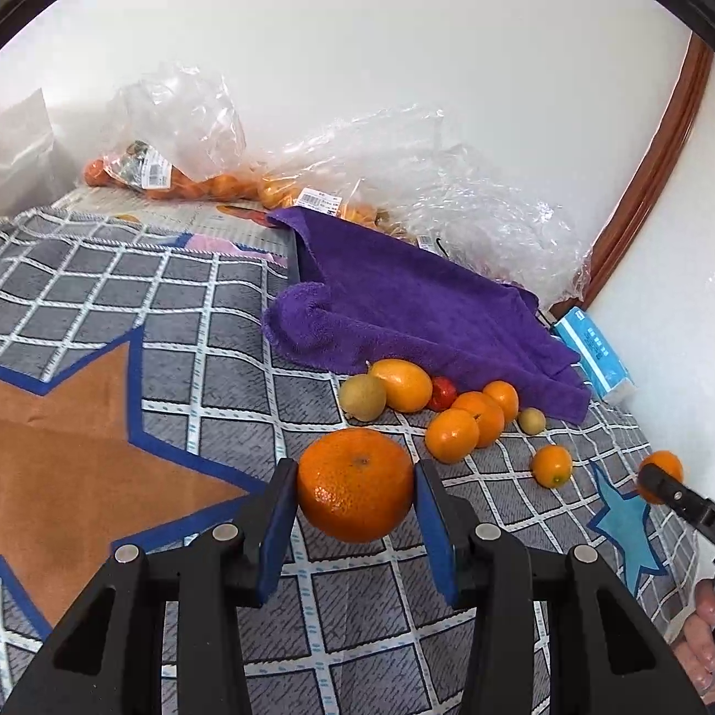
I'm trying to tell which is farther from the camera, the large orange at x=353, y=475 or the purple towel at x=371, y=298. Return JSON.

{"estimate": "purple towel"}

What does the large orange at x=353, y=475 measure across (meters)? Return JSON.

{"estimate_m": 0.04}

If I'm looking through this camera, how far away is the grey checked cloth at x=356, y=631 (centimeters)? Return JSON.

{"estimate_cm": 10}

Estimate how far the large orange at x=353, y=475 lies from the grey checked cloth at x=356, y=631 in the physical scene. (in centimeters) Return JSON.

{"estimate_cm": 7}

